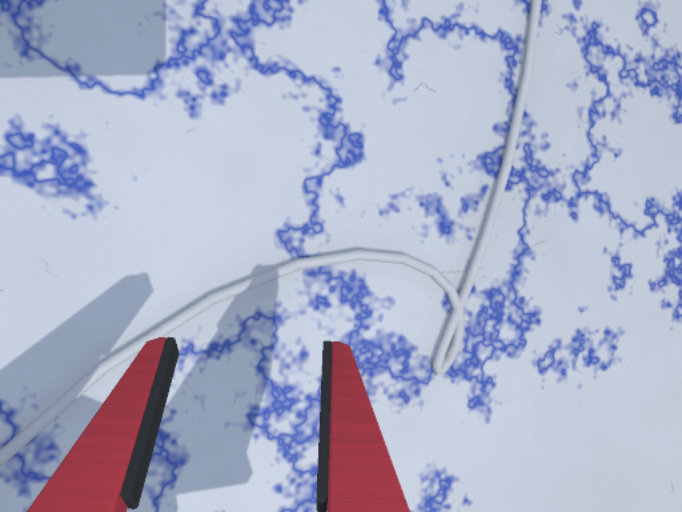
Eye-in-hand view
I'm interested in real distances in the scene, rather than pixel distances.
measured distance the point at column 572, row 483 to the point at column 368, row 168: 5 inches
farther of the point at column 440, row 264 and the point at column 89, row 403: The point at column 440, row 264
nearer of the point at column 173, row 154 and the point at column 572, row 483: The point at column 173, row 154
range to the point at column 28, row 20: 6 inches
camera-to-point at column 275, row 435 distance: 7 inches
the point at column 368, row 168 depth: 7 inches
